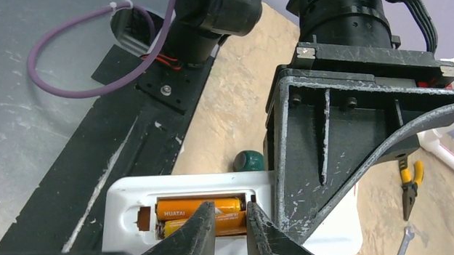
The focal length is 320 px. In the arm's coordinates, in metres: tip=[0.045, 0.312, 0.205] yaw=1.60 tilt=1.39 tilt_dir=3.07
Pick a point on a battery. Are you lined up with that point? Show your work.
Battery: pixel (174, 209)
Going straight down, the gripper lands at: (227, 212)
Gap right in the picture ≈ -0.020 m
Gap up in the picture ≈ 0.004 m
Picture right, in the arm's axes = (cos(yaw), sin(yaw)) = (cos(1.60), sin(1.60)) = (-0.029, 1.000)
Picture up, in the arm's axes = (-sin(yaw), cos(yaw)) = (-1.000, -0.029)
Move = gap right × picture right + gap up × picture up = -0.020 × (-0.029, 1.000) + 0.004 × (-1.000, -0.029) = (-0.003, -0.020) m
Target = tip + move = (0.045, 0.312) + (-0.003, -0.020) = (0.042, 0.292) m
Distance to move = √((-0.003)² + (-0.020)²) = 0.02022 m
Lined up (within 0.02 m)? 0.02022 ≥ 0.02, so no
